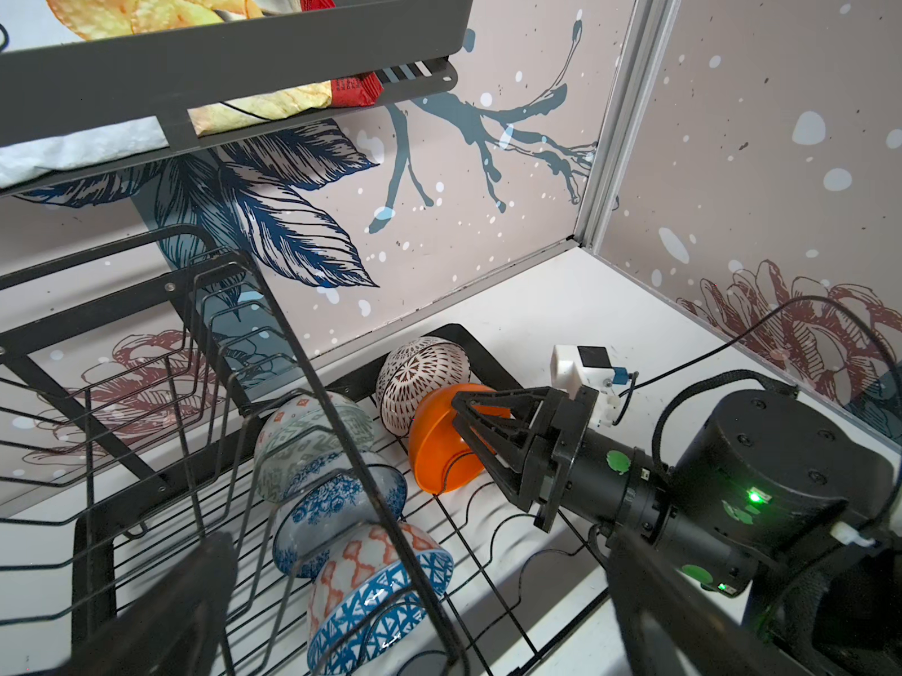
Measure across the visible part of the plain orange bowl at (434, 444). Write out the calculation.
True size ≈ 10.8 cm
Edge pixels: (440, 494), (455, 385)
Size in the image = sqrt((455 - 440)^2 + (494 - 385)^2) = 110 px
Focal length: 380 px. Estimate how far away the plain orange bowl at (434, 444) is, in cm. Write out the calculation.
Depth = focal length * true size / size in the image = 380 * 10.8 / 110 = 37.3 cm
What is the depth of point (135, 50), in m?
0.17
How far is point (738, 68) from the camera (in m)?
0.46
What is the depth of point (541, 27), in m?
0.46
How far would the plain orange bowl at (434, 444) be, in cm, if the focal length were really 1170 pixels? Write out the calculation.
Depth = focal length * true size / size in the image = 1170 * 10.8 / 110 = 114.9 cm
